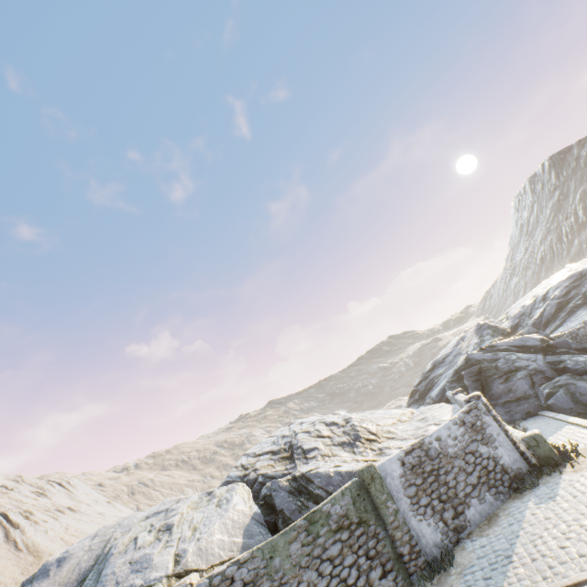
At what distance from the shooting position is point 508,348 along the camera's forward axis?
818 inches

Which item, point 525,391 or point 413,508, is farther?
point 525,391

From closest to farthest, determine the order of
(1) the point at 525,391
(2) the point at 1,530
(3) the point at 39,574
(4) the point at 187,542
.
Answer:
(4) the point at 187,542 < (3) the point at 39,574 < (1) the point at 525,391 < (2) the point at 1,530

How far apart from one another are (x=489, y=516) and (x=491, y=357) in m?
13.4

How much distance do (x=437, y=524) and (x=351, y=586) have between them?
3.41 metres

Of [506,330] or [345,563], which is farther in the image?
[506,330]

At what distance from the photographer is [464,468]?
10781mm

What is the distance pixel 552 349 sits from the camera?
63.4 ft

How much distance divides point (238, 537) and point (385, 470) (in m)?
6.10

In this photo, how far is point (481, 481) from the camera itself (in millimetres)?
10625

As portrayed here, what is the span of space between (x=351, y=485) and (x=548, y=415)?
1315cm

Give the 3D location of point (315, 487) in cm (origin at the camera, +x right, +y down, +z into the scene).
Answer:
(92, 795, 1203)

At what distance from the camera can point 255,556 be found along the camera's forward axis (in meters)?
8.57

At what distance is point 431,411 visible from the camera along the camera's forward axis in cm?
2103

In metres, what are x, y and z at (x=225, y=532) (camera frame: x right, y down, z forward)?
(-2.55, 8.90, 10.94)

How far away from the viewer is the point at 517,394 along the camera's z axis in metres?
18.5

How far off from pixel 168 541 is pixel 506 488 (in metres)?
12.4

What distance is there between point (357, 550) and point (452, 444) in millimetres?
5117

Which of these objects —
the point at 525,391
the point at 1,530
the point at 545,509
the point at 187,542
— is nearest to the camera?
the point at 545,509

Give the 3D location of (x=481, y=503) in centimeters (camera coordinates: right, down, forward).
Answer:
(658, 732, 1025)

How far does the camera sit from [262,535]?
1154 cm

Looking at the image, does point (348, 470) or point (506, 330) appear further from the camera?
point (506, 330)

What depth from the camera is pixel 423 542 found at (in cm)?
938
